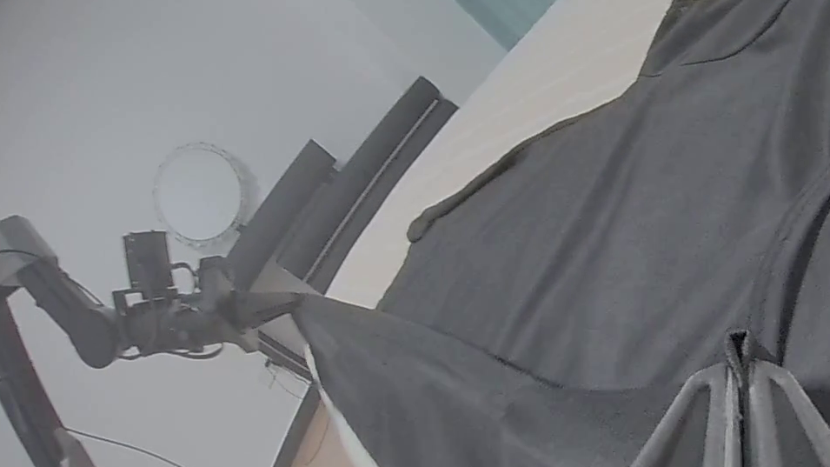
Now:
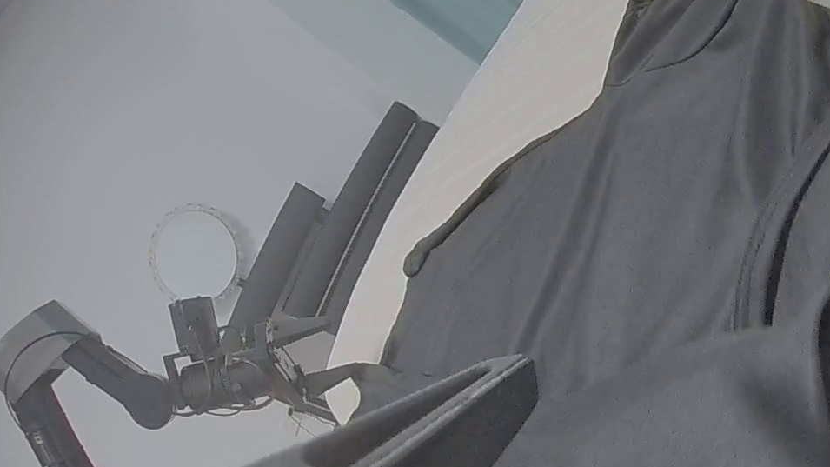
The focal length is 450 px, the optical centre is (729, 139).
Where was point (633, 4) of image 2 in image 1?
[677, 1]
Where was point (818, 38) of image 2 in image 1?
out of view
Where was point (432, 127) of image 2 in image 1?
[452, 106]
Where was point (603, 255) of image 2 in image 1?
[619, 236]
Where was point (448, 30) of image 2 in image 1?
[483, 14]
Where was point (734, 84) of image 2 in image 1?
[776, 83]
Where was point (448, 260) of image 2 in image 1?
[453, 230]
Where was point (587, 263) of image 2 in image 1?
[600, 243]
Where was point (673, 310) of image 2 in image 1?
[688, 297]
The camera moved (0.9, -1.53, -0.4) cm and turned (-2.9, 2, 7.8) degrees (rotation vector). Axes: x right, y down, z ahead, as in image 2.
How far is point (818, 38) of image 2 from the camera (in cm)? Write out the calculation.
Same point in image 1: out of view, so can't triangulate
Estimated depth ≈ 21.3 cm
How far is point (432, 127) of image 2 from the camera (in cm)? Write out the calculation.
Same point in image 1: (452, 106)
Lens distortion: too large to triangulate
Estimated depth ≈ 227.9 cm
